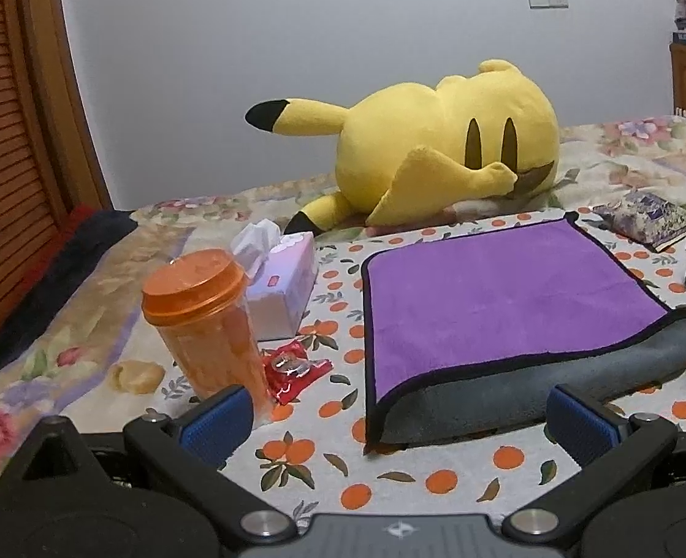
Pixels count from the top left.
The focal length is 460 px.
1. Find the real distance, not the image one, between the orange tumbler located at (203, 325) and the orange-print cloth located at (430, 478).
around 18.3 centimetres
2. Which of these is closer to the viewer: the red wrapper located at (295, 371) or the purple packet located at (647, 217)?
the red wrapper
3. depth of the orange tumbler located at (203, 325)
around 30.1 centimetres
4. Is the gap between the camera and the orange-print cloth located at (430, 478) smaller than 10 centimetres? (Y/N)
N
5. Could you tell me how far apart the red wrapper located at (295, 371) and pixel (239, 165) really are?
around 156.9 centimetres
